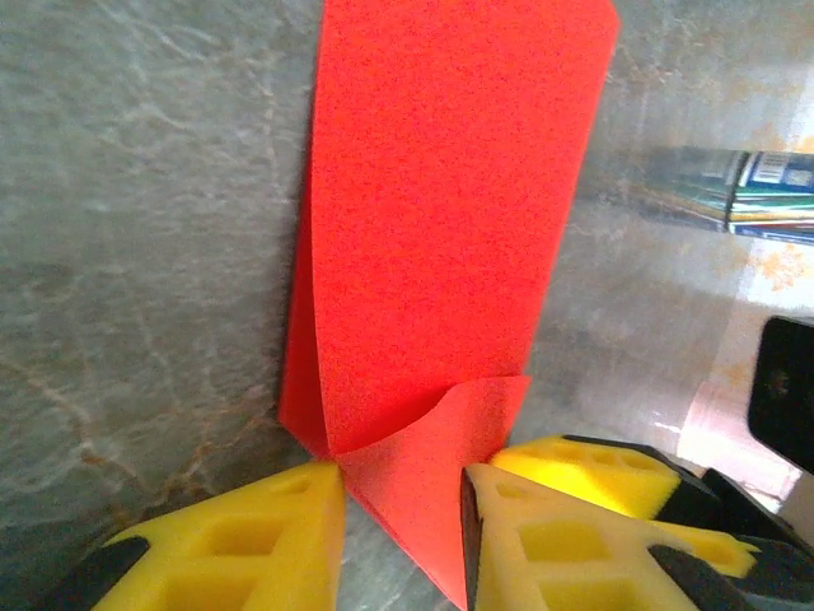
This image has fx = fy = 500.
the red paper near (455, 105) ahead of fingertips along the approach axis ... 4.3 cm
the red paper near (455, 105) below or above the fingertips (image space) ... above
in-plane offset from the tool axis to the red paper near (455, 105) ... 1.0 cm right, then 6.5 cm up
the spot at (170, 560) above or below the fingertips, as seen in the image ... below
